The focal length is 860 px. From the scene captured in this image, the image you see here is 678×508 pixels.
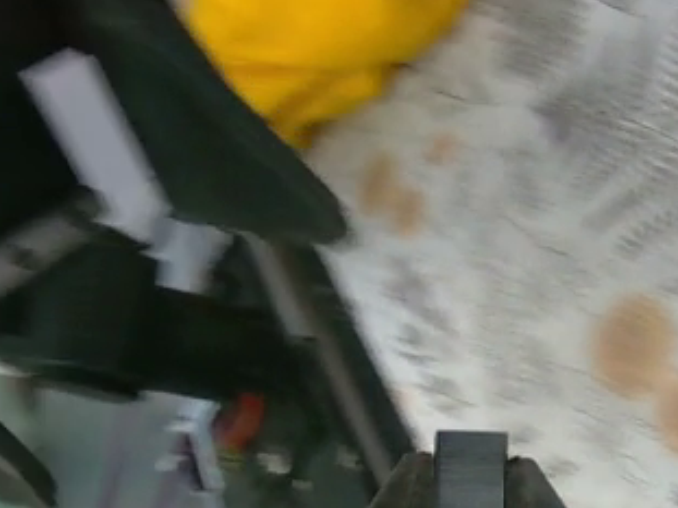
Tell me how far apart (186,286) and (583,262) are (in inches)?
13.92

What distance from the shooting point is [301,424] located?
0.485 metres

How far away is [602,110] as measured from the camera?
1.200ft

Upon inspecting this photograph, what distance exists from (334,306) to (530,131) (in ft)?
0.525

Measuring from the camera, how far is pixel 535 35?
1.368 ft

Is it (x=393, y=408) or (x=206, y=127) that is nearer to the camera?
(x=206, y=127)

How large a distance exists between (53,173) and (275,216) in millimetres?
67

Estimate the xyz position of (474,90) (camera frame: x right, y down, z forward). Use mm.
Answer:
(69, -83, 445)

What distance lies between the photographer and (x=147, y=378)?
496 mm

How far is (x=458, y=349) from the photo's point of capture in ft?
1.304

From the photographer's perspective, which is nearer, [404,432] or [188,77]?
[188,77]

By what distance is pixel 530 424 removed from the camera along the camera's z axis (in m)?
0.347

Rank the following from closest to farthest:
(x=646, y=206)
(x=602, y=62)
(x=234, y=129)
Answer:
1. (x=234, y=129)
2. (x=646, y=206)
3. (x=602, y=62)

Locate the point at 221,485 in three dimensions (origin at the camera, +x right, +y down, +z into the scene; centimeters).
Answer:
(-7.4, 14.6, 54.2)

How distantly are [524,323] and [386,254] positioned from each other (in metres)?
0.119

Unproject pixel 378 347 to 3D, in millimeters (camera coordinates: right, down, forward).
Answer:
(21, 49, 451)

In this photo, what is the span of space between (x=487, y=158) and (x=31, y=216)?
0.765 ft

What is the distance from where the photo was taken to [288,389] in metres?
0.505

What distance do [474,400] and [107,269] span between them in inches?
8.26

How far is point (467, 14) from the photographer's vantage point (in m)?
0.469

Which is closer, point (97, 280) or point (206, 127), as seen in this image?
point (206, 127)

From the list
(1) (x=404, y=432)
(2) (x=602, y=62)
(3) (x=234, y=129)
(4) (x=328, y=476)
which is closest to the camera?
(3) (x=234, y=129)

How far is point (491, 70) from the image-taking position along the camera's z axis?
1.439 feet
